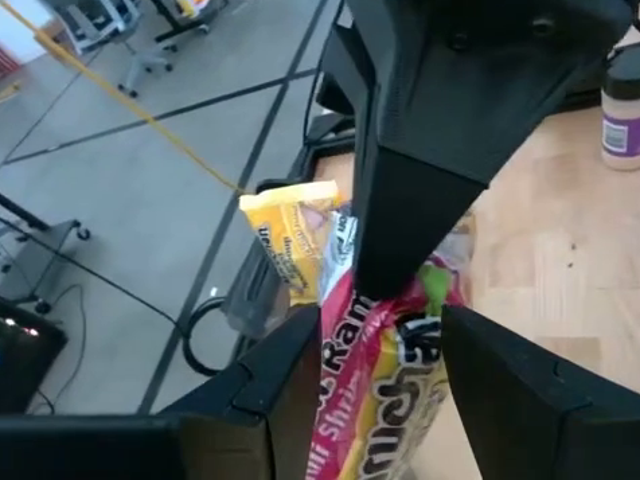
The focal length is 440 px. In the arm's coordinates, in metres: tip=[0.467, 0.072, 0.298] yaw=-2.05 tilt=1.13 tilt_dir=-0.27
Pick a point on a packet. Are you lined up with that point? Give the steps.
Packet: at (373, 398)
Spot straight below the gripper: (377, 318)
Gap right in the image ≈ -0.007 m
Gap up in the image ≈ -0.014 m
Image right, in the arm's axes = (cos(yaw), sin(yaw)) = (cos(-2.05), sin(-2.05)) = (-0.461, -0.887)
Image up, in the arm's axes = (-sin(yaw), cos(yaw)) = (0.887, -0.461)
Move = gap right × image right + gap up × image up = -0.007 × (-0.461, -0.887) + (-0.014) × (0.887, -0.461) = (-0.009, 0.013) m
New position = tip + move = (0.467, 0.072) + (-0.009, 0.013) = (0.458, 0.085) m
Distance to move = √((-0.009)² + 0.013²) = 0.016 m
Lined up (within 0.02 m)? 0.016 < 0.02, so yes
